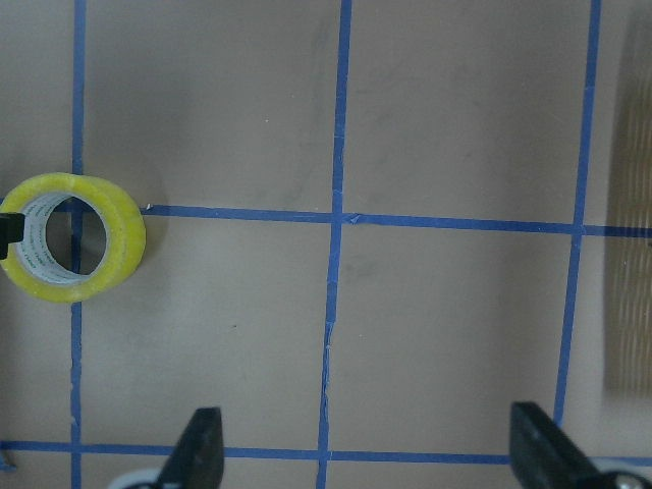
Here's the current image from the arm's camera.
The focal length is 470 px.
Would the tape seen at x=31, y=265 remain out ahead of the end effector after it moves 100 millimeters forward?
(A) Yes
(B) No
(A)
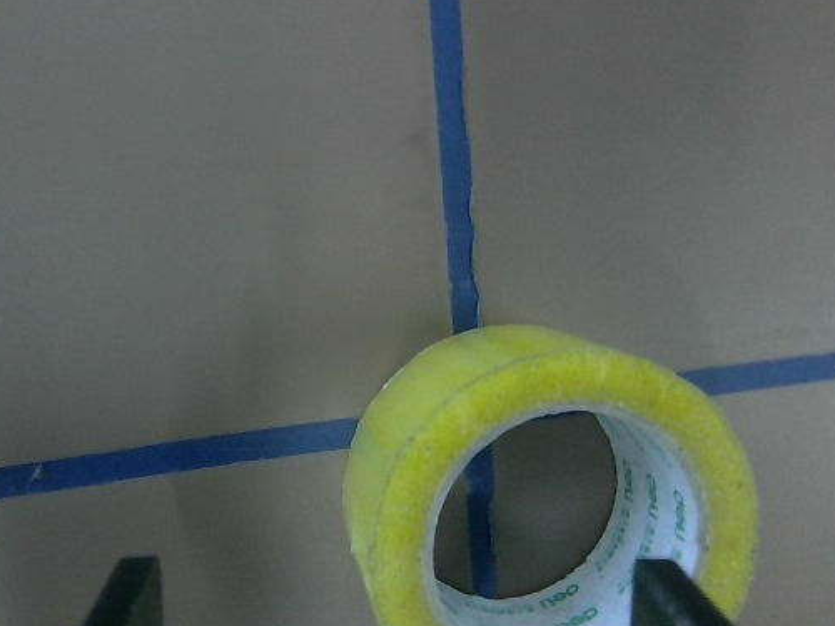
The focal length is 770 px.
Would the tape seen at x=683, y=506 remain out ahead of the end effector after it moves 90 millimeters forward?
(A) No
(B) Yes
(A)
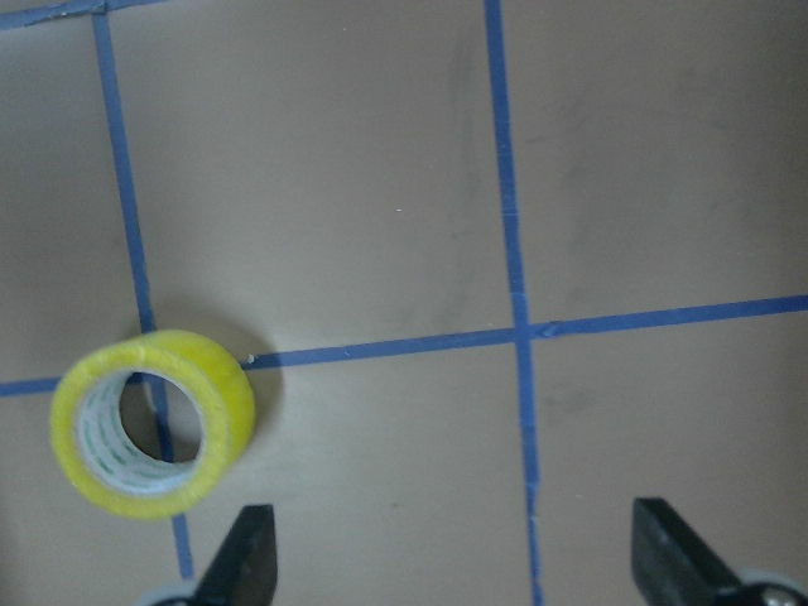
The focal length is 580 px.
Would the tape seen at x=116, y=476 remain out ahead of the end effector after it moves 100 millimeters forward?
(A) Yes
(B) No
(A)
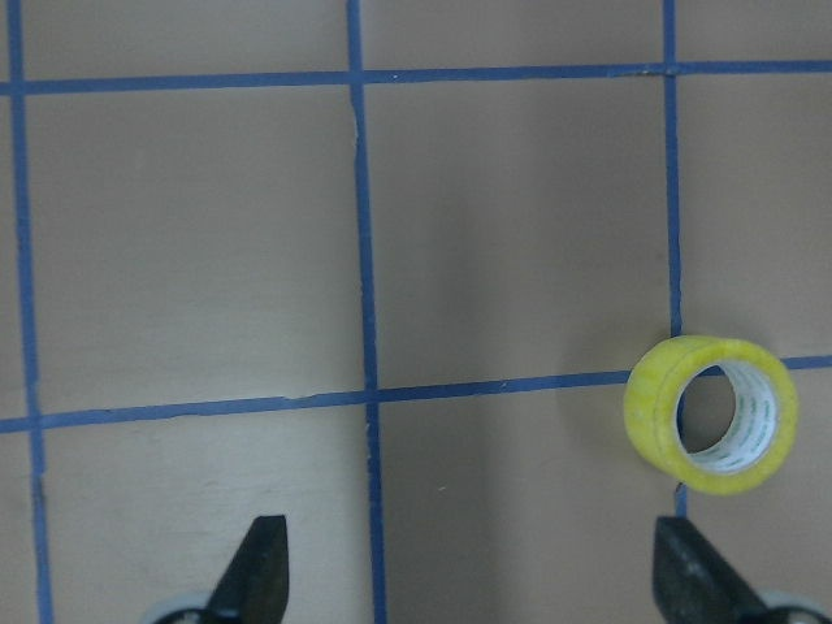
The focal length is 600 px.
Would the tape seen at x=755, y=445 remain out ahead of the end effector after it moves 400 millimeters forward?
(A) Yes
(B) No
(B)
